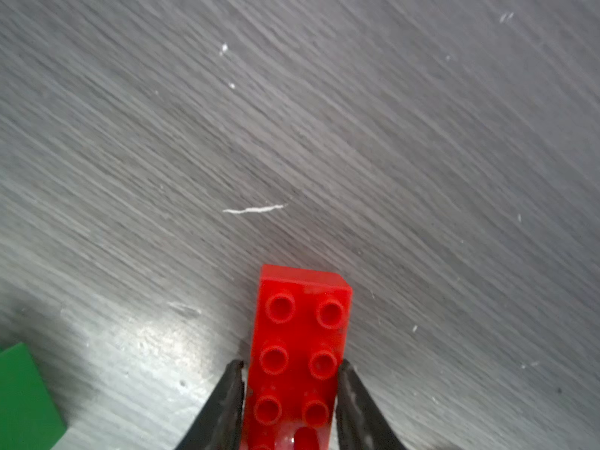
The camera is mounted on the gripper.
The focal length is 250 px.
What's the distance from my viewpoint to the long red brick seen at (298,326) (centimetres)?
Looks like 8.3 centimetres.
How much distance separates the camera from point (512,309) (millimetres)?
I'd estimate 113 millimetres.
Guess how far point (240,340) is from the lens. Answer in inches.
4.1 inches.
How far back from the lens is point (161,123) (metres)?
Around 0.097 metres.
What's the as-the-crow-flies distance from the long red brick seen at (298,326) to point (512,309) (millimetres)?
Approximately 99 millimetres.
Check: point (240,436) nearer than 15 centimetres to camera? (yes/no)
yes
